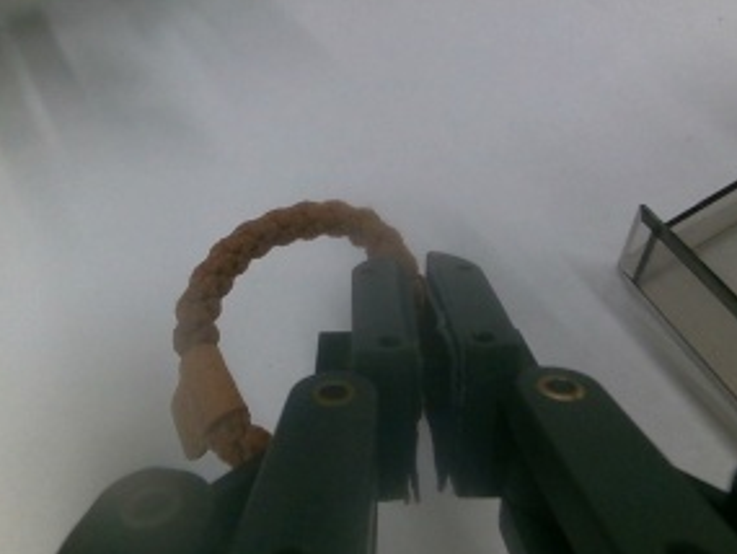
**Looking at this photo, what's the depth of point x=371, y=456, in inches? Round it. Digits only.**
2

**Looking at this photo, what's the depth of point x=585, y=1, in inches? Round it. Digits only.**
8

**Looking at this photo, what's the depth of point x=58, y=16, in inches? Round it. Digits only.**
10

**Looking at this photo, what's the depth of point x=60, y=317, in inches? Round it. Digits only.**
7

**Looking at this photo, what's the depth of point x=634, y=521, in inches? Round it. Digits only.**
2

